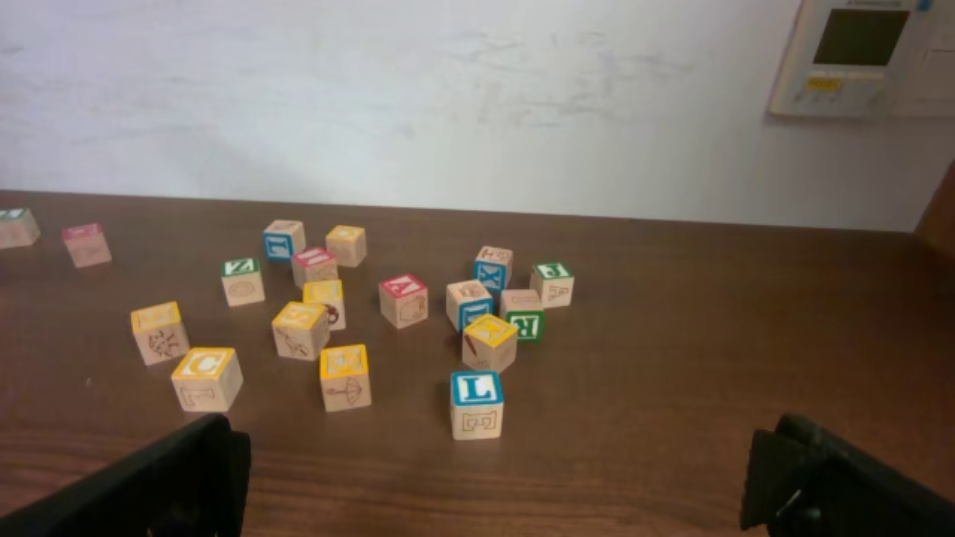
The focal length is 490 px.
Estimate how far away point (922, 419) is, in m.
0.34
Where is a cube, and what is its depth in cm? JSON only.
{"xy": [475, 387], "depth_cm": 30.8}
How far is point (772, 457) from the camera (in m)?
0.09
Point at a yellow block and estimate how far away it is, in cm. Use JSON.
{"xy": [343, 363], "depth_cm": 32.4}
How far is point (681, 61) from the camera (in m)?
0.54
